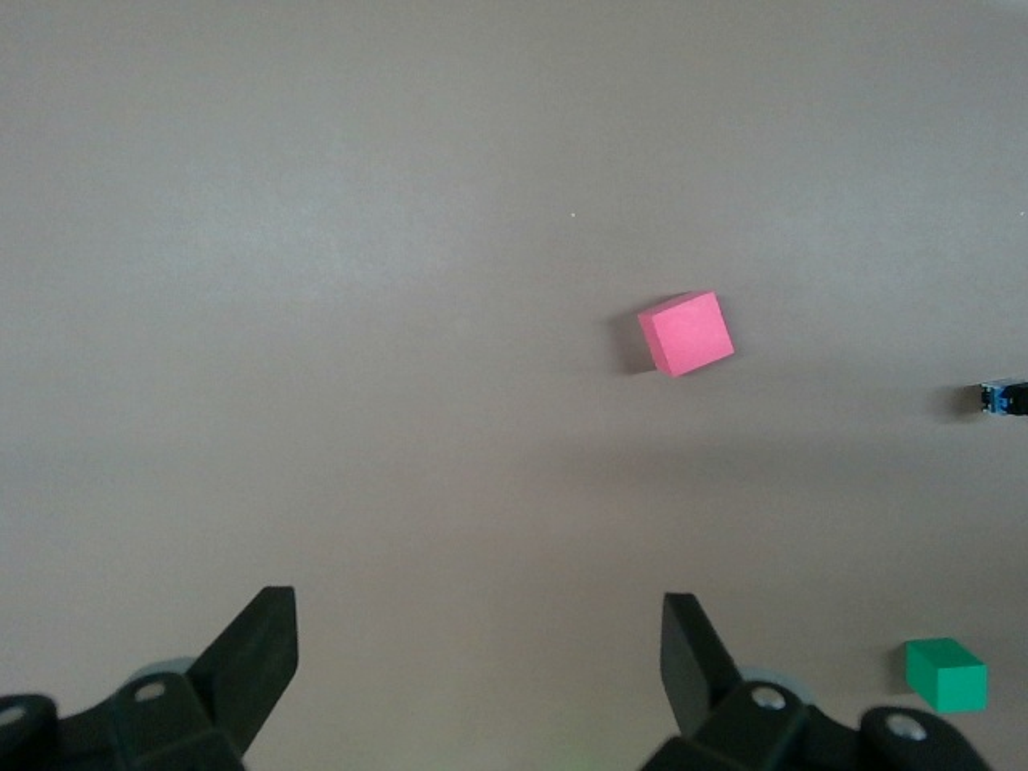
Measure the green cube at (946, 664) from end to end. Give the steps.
Real span ≈ 7.4 cm
Edge pixels: (946, 638), (946, 712)
Span in the image = 712 - 638 = 74 px
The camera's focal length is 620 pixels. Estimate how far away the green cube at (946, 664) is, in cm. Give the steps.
Depth = focal length * real span / span in the image = 620 * 7.4 / 74 = 62.0 cm
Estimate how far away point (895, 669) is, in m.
0.672
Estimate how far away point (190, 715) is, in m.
0.098
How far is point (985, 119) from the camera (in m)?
0.583
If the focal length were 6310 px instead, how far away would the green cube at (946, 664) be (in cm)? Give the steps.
Depth = focal length * real span / span in the image = 6310 * 7.4 / 74 = 631.0 cm
